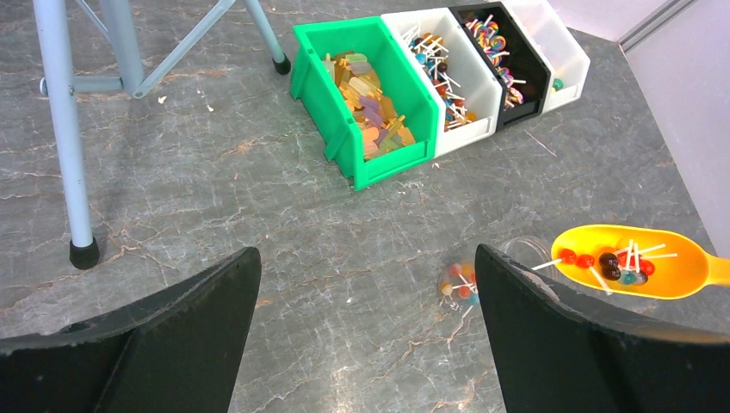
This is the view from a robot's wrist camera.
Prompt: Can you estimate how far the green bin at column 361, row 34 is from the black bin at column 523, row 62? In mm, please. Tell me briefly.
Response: Around 278 mm, point to point.

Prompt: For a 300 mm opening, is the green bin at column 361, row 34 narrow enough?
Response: yes

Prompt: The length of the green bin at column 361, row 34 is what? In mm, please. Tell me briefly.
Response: Probably 185 mm.

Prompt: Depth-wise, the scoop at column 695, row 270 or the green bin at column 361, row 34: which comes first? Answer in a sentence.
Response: The nearer one is the scoop.

